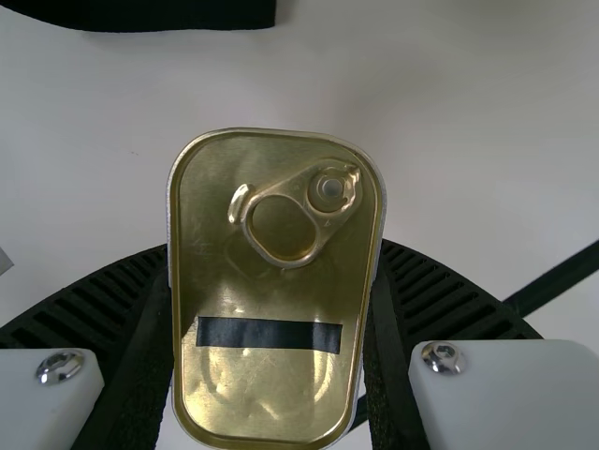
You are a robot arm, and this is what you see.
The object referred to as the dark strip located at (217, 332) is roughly 3.8 cm long.
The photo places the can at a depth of 9.3 cm.
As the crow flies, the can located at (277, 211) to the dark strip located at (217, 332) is 3.6 cm.
